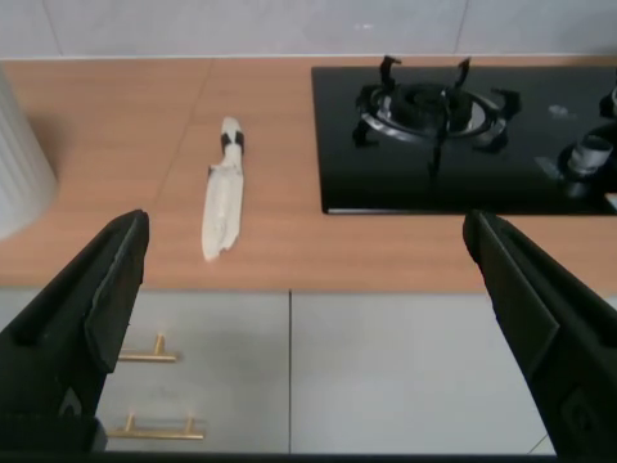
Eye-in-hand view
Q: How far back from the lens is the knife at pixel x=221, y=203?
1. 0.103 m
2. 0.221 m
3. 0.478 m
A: 3
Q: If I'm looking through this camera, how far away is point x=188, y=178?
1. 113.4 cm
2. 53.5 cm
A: 2
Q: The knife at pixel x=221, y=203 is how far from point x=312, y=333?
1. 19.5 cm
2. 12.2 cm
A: 1
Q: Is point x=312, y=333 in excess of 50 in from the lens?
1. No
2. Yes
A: 1
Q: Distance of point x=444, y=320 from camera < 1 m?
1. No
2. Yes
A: 2
